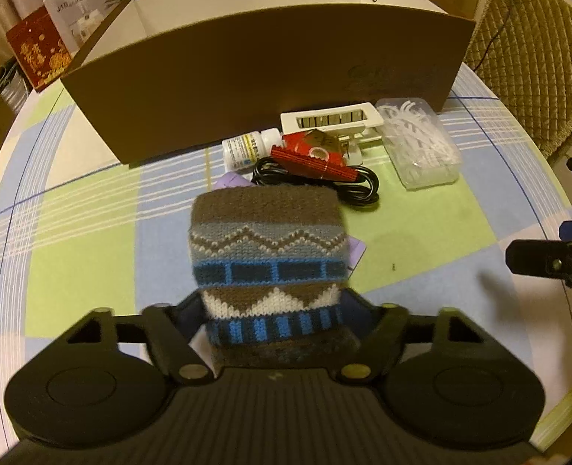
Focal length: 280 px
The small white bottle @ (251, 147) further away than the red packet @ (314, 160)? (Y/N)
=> Y.
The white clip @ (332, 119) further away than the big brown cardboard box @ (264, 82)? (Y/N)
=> Y.
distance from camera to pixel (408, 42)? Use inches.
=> 6.5 inches.
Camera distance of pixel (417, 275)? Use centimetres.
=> 18.2 centimetres.
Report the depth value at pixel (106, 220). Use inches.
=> 8.5 inches.
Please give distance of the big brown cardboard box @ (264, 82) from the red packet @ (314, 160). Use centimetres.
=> 8.4 centimetres.
